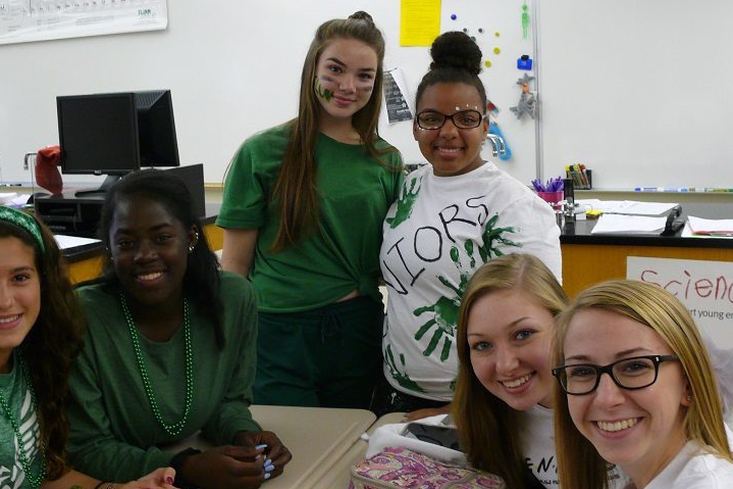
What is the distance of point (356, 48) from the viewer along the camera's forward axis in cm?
184

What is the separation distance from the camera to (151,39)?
4.82 metres

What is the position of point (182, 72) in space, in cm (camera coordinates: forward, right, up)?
(477, -113, 105)

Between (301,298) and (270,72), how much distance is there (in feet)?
9.60

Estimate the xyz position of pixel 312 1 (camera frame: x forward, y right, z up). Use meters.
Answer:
(4.38, -0.30, 1.36)

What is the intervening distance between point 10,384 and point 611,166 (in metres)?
3.28

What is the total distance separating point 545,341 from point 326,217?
2.34ft

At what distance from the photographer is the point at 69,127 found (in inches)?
143

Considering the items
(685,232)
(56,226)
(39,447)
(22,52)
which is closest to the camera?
(39,447)

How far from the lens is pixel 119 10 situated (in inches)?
191

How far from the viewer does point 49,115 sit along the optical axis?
205 inches

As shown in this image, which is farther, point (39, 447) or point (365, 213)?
point (365, 213)

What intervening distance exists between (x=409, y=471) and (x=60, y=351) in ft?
2.14

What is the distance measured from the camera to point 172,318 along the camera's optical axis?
1551 millimetres

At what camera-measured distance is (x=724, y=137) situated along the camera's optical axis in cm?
375

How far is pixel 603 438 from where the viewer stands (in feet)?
3.23

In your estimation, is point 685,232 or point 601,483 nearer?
point 601,483

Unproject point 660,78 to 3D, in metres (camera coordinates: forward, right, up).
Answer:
(3.79, 1.40, 0.79)

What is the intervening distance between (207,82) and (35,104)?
1364mm

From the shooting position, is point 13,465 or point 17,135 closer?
point 13,465

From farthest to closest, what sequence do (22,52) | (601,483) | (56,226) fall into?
(22,52)
(56,226)
(601,483)

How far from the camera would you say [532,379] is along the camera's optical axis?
4.29 feet

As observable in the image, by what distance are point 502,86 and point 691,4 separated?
3.08ft
